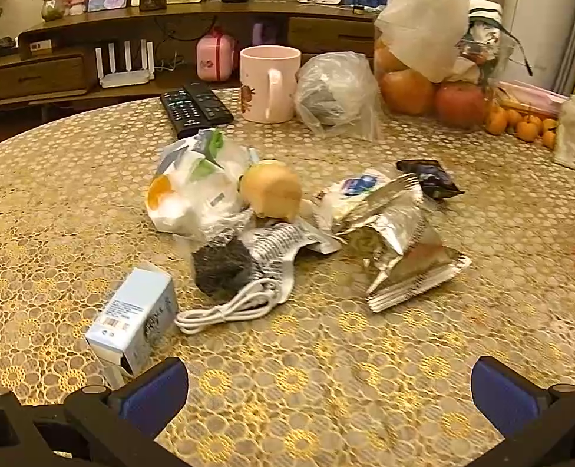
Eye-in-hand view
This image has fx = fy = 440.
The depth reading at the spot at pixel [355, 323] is 30.7 centimetres.
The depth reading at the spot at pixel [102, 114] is 62.9 centimetres.
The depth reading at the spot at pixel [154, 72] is 185.3 centimetres.
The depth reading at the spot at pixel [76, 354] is 27.4 centimetres.
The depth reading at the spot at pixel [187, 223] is 37.4 centimetres.
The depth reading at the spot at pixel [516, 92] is 66.7 centimetres.
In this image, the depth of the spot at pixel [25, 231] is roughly 38.6 centimetres.
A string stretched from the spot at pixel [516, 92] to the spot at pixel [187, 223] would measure 61.2 centimetres.
